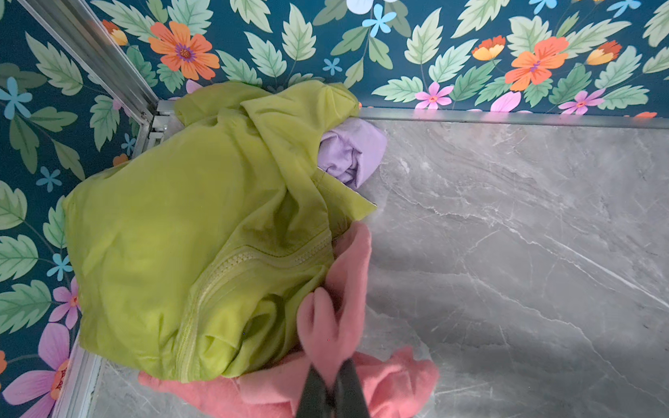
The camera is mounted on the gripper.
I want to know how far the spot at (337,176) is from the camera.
Roughly 32.3 cm

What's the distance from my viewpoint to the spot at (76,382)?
Roughly 34.6 cm

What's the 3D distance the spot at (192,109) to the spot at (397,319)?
Roughly 36.3 cm

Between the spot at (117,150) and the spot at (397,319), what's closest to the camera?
The spot at (397,319)

